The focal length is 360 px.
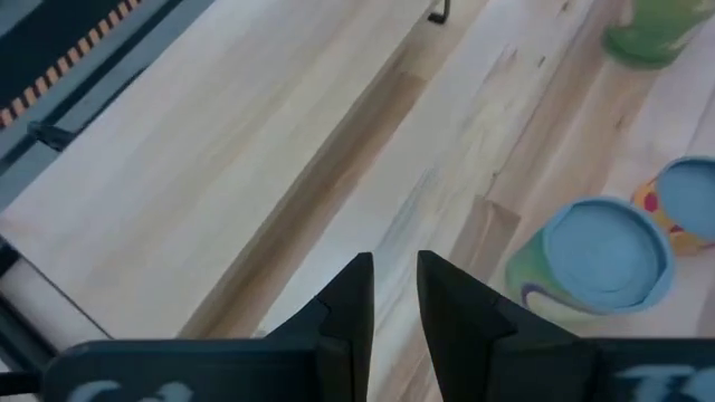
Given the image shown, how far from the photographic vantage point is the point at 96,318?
0.825ft

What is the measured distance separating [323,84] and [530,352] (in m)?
0.29

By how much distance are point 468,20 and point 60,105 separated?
6.250 ft

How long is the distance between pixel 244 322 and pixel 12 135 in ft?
6.38

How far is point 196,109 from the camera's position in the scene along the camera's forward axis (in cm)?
31.2

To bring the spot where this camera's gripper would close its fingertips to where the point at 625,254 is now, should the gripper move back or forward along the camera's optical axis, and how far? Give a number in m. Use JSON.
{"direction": "forward", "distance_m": 0.090}

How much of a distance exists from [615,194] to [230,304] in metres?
0.32

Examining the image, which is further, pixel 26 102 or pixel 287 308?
pixel 26 102

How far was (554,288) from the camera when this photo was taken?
202 mm

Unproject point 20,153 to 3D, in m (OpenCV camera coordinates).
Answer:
(-1.438, -0.217, 1.515)

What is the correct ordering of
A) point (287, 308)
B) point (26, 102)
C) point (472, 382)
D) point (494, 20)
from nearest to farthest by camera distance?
point (472, 382), point (287, 308), point (494, 20), point (26, 102)

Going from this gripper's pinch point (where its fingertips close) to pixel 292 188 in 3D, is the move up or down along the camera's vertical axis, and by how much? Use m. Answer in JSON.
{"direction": "up", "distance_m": 0.032}

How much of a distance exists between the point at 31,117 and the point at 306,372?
2.15 meters

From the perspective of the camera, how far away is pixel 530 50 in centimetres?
35.4

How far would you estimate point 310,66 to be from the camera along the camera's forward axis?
1.038 ft

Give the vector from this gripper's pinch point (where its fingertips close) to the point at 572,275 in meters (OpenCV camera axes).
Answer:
(0.106, 0.020, 0.088)

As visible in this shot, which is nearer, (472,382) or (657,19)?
(472,382)

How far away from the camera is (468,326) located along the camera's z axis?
66 mm

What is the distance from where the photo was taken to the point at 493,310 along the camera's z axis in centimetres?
6.8

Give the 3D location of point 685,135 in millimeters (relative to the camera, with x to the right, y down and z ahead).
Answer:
(274, -59, 302)

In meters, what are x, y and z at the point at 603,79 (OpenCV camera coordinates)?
(0.226, -0.116, 0.332)

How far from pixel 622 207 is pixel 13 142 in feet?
7.00

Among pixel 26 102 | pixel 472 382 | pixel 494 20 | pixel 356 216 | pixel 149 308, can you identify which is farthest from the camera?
pixel 26 102

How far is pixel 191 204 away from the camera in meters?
0.28

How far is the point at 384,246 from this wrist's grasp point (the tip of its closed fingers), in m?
0.19

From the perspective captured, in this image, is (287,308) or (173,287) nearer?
(173,287)

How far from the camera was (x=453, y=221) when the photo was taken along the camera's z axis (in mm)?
298
